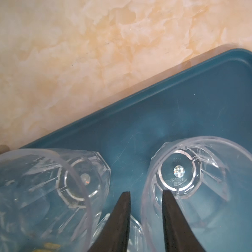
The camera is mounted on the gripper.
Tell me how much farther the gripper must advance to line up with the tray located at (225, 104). 109 mm
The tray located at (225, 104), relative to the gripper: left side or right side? right
